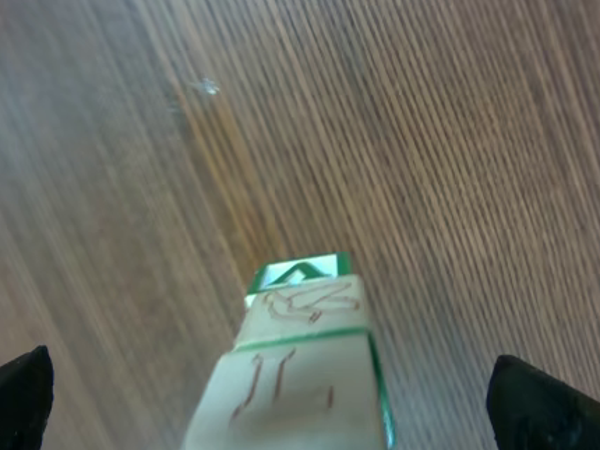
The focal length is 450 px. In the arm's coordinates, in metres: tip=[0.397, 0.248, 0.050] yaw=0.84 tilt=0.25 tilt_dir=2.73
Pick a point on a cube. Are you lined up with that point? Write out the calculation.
Cube: pixel (289, 408)
Where the gripper would land: (269, 377)
Offset right in the picture ≈ 0.005 m
Offset up in the picture ≈ 0.007 m, ignoring height (the point only appears below the landing spot because of the viewpoint)
Picture right, in the arm's axes = (cos(yaw), sin(yaw)) = (cos(0.84), sin(0.84)) = (0.667, 0.745)
Picture up, in the arm's axes = (-sin(yaw), cos(yaw)) = (-0.745, 0.667)
Move = offset right * picture right + offset up * picture up = 0.005 * (0.667, 0.745) + 0.007 * (-0.745, 0.667) = (-0.002, 0.008) m
New position = tip + move = (0.397, 0.248) + (-0.002, 0.008) = (0.395, 0.256) m
Distance to move = sqrt((-0.002)^2 + 0.008^2) = 0.008 m
Lined up (within 0.02 m)? 0.008 < 0.02, so yes
